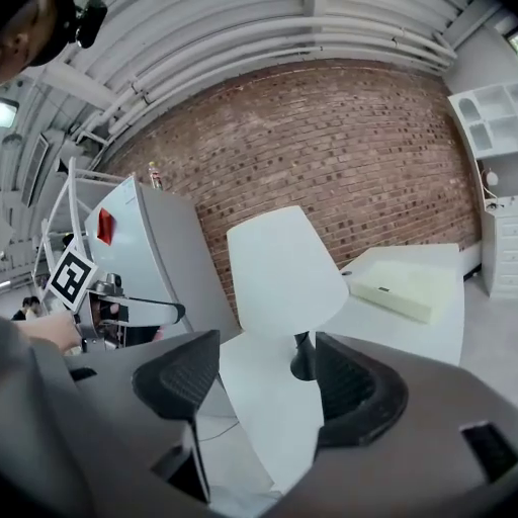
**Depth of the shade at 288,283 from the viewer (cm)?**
20.9

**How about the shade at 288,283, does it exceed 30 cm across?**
nope

